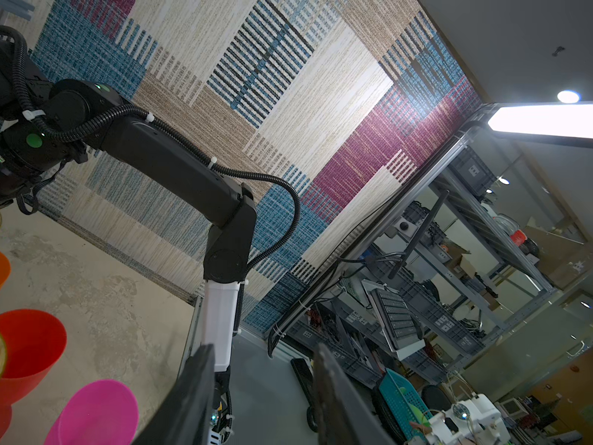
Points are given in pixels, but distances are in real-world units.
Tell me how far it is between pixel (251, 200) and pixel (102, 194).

It comes to 53.0 centimetres.

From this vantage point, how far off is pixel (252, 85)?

The camera is 58.7 centimetres from pixel (252, 85).

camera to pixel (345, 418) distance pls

6.9 centimetres.

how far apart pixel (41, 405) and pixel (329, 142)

Estimated: 74.7 centimetres.

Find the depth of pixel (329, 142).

Pixel (329, 142) sits about 68.0 centimetres away.

